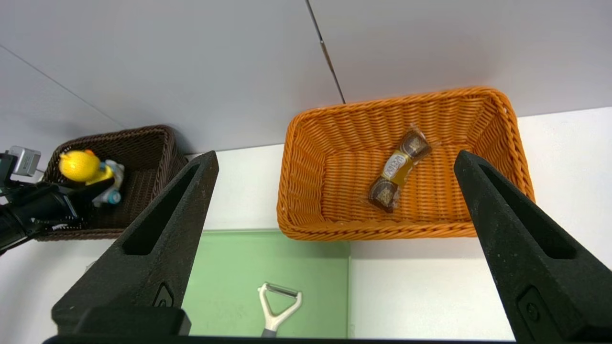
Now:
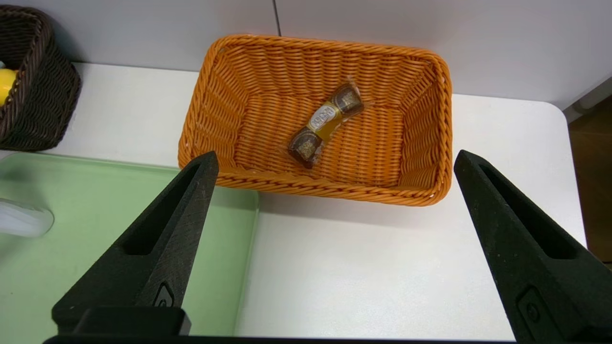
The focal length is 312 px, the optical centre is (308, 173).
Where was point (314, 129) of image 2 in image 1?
[389, 177]
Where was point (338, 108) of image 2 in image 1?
[407, 154]
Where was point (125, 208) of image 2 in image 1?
[238, 268]
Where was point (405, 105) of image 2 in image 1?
[472, 138]
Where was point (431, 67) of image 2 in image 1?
[490, 101]
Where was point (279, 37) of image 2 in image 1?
[344, 105]
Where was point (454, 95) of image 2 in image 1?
[522, 121]
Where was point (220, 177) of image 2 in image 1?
[314, 232]
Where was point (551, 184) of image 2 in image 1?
out of view
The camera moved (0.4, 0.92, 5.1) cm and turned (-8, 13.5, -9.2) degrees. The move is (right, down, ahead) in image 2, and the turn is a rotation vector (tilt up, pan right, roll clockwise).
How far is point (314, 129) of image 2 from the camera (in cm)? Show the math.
Same point in image 1: (389, 177)
Lens distortion: small
With the camera's turn undone = (389, 177) rotated by (8, -13.5, 9.2) degrees = (316, 141)
Disparity in y = 141 - 129 = 12 px
Pixels from centre = 141 - 173 = -32 px
Depth = (focal length * move down - pixels from centre * move ahead) / disparity = (312 * 0.92 - (-32) * 5.1) / 12 = (287.04 - (-163.2)) / 12 = 450.24 / 12 = 37.5 cm
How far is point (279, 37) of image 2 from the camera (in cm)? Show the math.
Same point in image 1: (344, 105)
Lens distortion: small
With the camera's turn undone = (344, 105) rotated by (8, -13.5, 9.2) degrees = (285, 59)
Disparity in y = 59 - 37 = 22 px
Pixels from centre = 59 - 173 = -114 px
Depth = (focal length * move down - pixels from centre * move ahead) / disparity = (312 * 0.92 - (-114) * 5.1) / 22 = (287.04 - (-581.4)) / 22 = 868.44 / 22 = 39.5 cm
